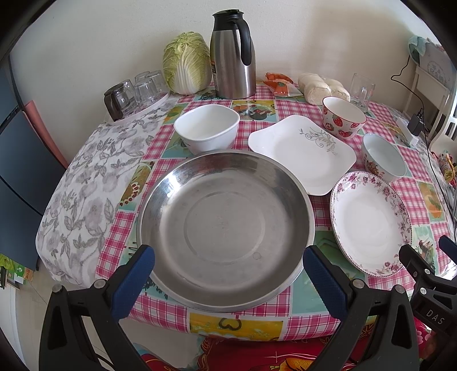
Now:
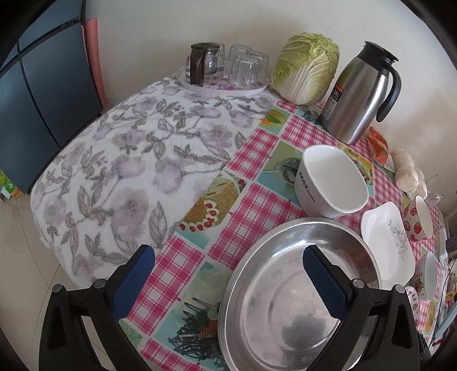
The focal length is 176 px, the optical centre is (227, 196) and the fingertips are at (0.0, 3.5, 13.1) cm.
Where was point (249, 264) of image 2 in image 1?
[150, 208]
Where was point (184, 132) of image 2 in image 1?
[115, 153]
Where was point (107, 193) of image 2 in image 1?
[80, 210]
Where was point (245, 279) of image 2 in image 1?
[155, 219]
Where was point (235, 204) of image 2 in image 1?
[149, 177]
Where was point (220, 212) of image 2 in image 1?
[140, 185]
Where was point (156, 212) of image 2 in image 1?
[106, 204]
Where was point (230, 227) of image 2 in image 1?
[147, 191]
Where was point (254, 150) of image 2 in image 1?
[159, 140]
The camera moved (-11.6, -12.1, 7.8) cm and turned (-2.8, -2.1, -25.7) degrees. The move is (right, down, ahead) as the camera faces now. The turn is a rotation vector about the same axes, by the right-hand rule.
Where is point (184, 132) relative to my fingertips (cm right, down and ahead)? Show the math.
Match in image 1: (115, 153)
Lens distortion: too large to triangulate
Depth ≈ 29.4 cm
Right of the camera ≈ -7.9 cm
Down from the camera ≈ -11.5 cm
From the fingertips = (right, down, depth) − fingertips = (-7.9, -11.5, 29.4) − (0.0, 3.5, 13.1) = (-7.9, -15.0, 16.3) cm
Between the fingers? no
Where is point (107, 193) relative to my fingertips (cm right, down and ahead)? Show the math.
Match in image 1: (80, 210)
Lens distortion: too large to triangulate
Depth ≈ 21.9 cm
Right of the camera ≈ -18.1 cm
Down from the camera ≈ -0.4 cm
From the fingertips = (right, down, depth) − fingertips = (-18.1, -0.4, 21.9) − (0.0, 3.5, 13.1) = (-18.1, -3.9, 8.8) cm
Between the fingers? no
